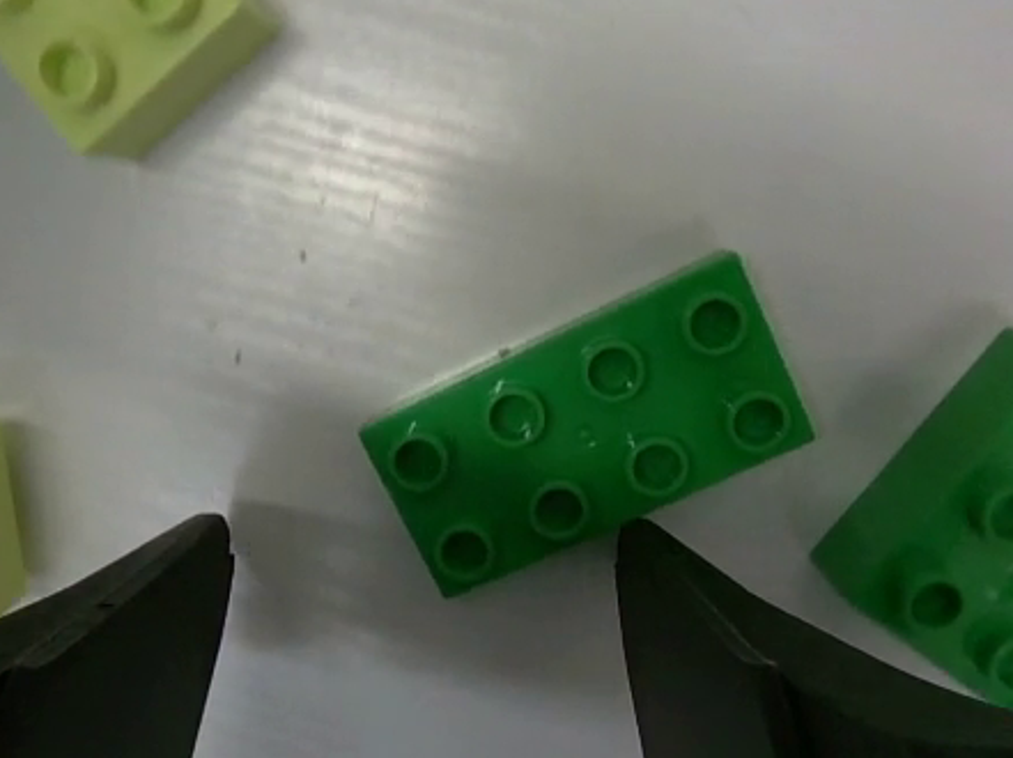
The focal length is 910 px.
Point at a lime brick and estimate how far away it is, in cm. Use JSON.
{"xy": [116, 17], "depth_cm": 12.0}
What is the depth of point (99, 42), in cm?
12.0
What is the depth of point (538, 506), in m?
0.14
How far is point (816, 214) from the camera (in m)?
0.14
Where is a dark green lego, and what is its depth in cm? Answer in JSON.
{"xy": [660, 396], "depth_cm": 13.2}
